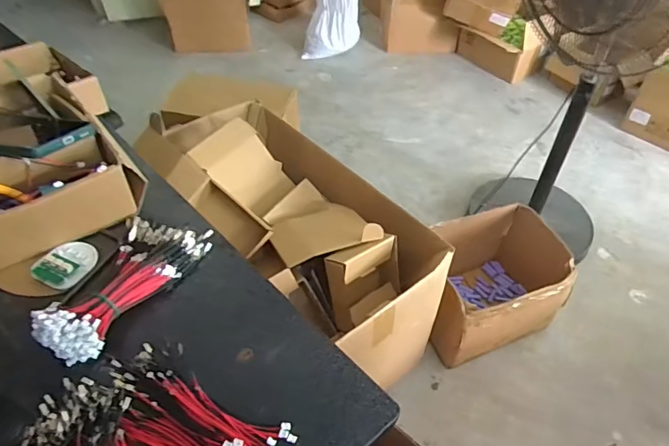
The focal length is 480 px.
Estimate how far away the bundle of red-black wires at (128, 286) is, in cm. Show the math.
Endpoints: (64, 364), (211, 230)
Physical span ≈ 19.4 cm
Span in pixels = √((211 - 64)² + (364 - 230)²) = 199 px
Distance from the camera = focal length × physical span / span in pixels = 480 × 19.4 / 199 = 46.8 cm
